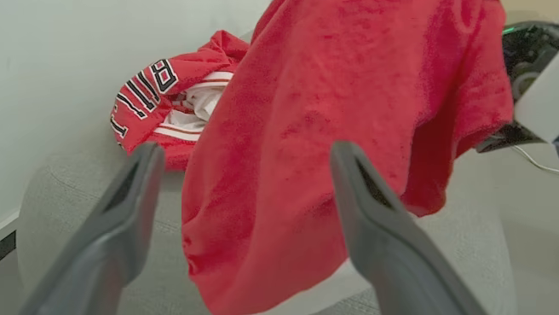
I need the depth offset of the spot at [552, 195] relative to the spot at [438, 12], please.
Approximately 104.3cm.

Guess how far the spot at [52, 61] is from the lens.
I'd say 68.9cm.

What's the straight distance from the spot at [438, 12] over to the spot at [52, 61]?
Around 70.7cm.

Report the depth value at the spot at [344, 63].
Maybe 17.8cm.

I'd like to know the distance between the spot at [543, 174] and the spot at [344, 63].
Straight line: 136.5cm.

what is distance of the spot at [543, 174] to the camera
Somewhere near 130.9cm.

Measure how far the spot at [128, 184] and the spot at [285, 99] are from each other.
10.6cm or so.

Please tell me the depth of the spot at [128, 184] as seen from the camera.
9.1cm, roughly.

